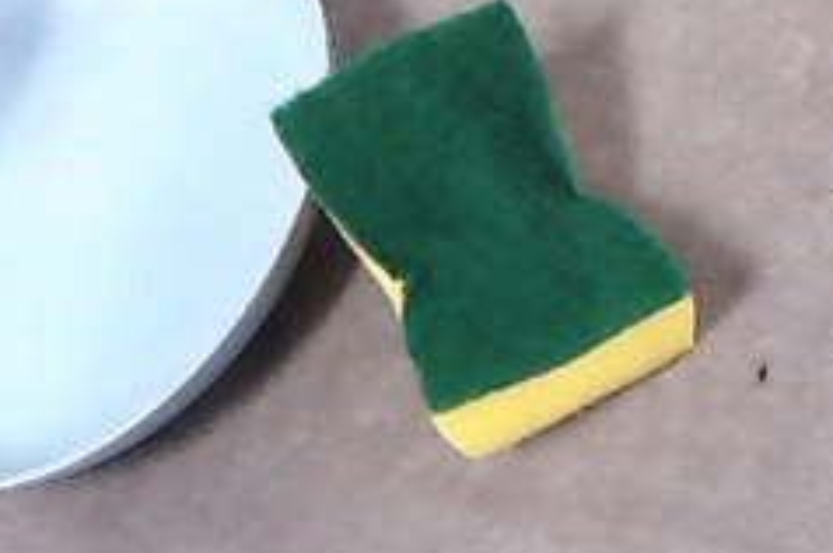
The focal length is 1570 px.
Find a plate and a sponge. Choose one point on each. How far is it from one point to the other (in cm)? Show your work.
Plate: at (47, 201), depth ~ 48.3 cm
Sponge: at (537, 295), depth ~ 36.8 cm
Gap across the image ~ 15.3 cm
Depth gap = 48.3 - 36.8 = 11.5 cm
Distance = sqrt(gap across the image**2 + depth gap**2) = sqrt(15.3**2 + 11.5**2) = 19.1 cm
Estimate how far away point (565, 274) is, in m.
0.367
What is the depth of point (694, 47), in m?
0.412
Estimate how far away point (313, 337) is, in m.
0.432
